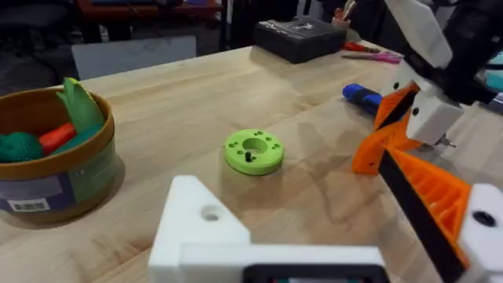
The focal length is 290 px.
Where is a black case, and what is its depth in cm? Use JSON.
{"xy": [302, 35], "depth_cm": 73.5}
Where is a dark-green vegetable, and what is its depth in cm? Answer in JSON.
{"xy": [19, 147], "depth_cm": 27.9}
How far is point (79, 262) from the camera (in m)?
0.282
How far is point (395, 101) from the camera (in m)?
0.380
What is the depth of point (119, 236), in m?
0.309
